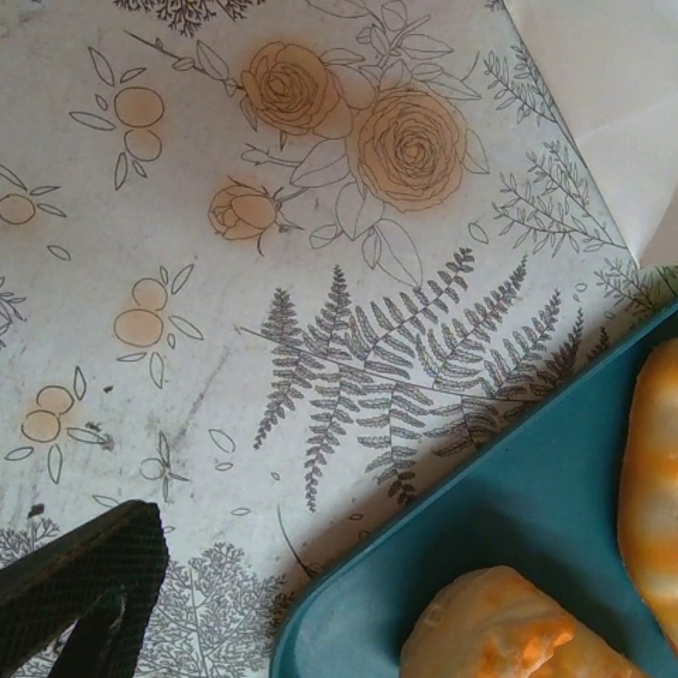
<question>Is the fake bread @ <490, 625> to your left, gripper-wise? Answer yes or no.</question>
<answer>No</answer>
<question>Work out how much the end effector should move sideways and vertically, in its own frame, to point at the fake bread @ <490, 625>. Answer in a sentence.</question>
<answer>The alignment correction needed for the fake bread @ <490, 625> in the gripper frame is 20 millimeters to the right and 74 millimeters down.</answer>
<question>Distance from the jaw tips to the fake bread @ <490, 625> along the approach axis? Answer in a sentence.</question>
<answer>In the gripper's forward direction, the gap from the tips to the fake bread @ <490, 625> measures 35 millimeters.</answer>
